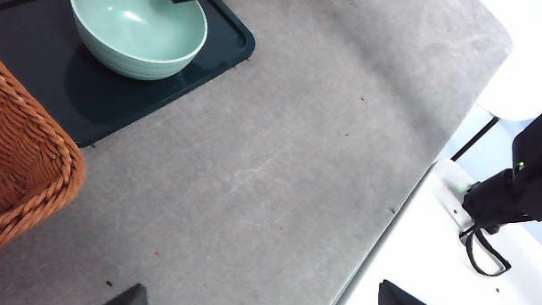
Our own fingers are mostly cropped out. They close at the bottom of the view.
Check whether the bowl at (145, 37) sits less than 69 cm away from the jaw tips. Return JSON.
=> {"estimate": true}
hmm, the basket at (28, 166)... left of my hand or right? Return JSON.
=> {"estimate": "left"}
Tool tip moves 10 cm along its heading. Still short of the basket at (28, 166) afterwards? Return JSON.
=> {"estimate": true}
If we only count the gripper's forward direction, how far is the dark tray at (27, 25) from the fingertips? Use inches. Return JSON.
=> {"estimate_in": 11.7}
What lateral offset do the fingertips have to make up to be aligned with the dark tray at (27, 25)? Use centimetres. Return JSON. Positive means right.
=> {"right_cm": -21.8}
